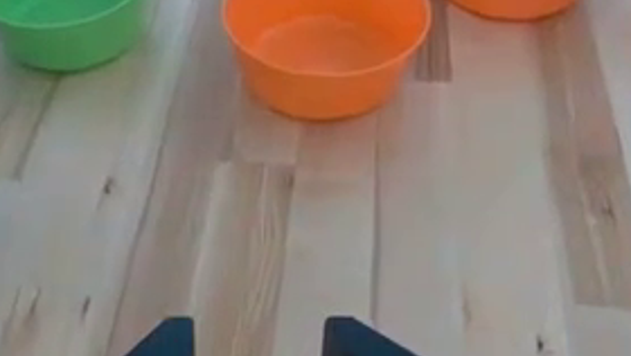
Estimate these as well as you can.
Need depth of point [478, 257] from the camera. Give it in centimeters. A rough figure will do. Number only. 38
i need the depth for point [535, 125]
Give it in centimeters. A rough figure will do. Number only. 45
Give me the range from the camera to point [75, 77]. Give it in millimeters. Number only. 460
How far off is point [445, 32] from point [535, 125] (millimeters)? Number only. 94
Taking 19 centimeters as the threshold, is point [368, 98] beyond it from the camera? Yes.
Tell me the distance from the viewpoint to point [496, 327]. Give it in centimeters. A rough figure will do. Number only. 36
